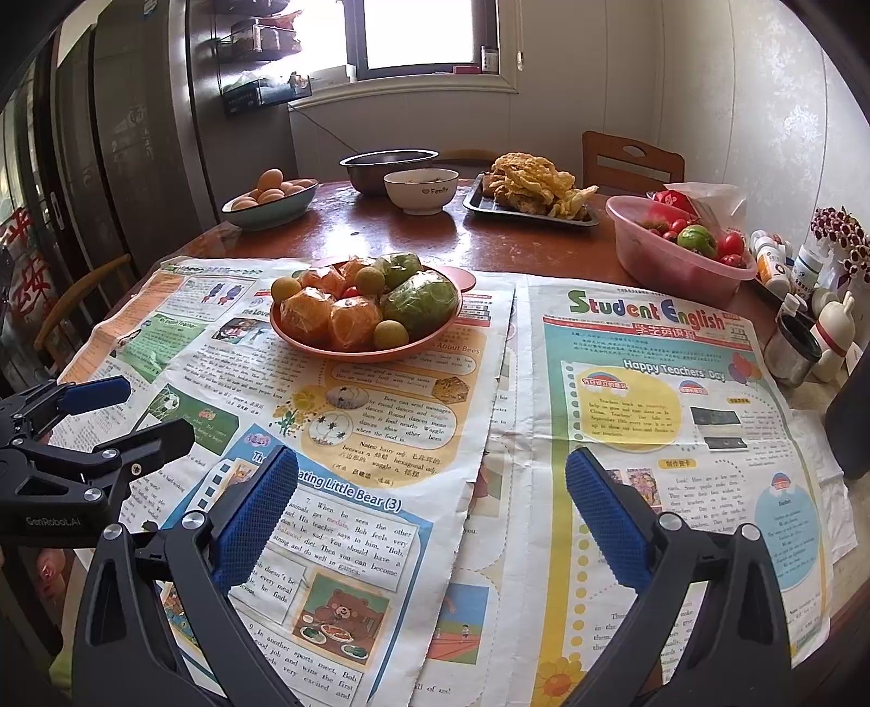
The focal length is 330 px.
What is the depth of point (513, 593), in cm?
12.4
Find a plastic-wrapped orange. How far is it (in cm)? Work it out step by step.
Pixel: (354, 317)
Endpoints: (355, 297), (355, 351)
Size in pixels = 351 - 297 = 54 px
Actual size ≈ 3.7 cm
Depth = focal length * actual size / size in pixels = 330 * 3.7 / 54 = 22.6 cm
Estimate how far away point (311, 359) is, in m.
0.243
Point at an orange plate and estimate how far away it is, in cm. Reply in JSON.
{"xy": [391, 354], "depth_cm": 20.8}
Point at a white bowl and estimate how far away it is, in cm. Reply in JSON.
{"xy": [418, 192], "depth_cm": 42.5}
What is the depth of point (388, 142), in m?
1.112
